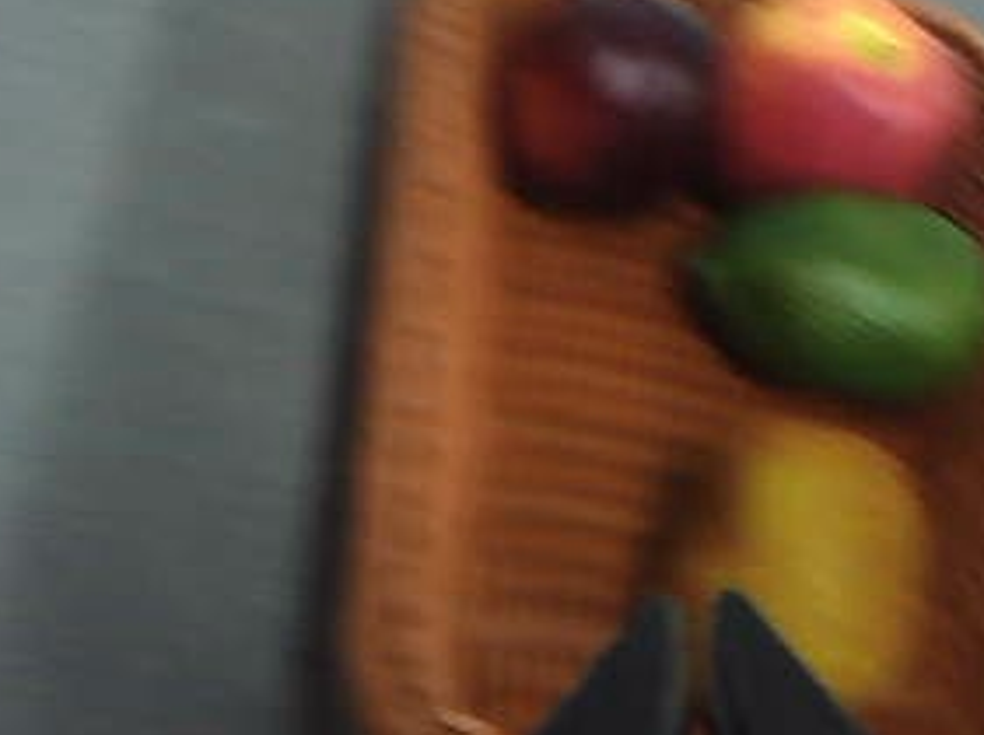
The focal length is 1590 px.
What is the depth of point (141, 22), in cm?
43.6
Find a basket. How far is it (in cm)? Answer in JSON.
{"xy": [544, 383], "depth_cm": 39.3}
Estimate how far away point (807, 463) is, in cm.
34.3
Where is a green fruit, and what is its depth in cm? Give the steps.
Location: (863, 295)
Opposite edges: (825, 391), (863, 198)
Apparent size = √((863 - 825)² + (391 - 198)²) = 197 px
True size ≈ 5.1 cm
Distance from the camera = focal length × true size / apparent size = 1590 × 5.1 / 197 = 41.2 cm
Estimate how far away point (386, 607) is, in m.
0.276
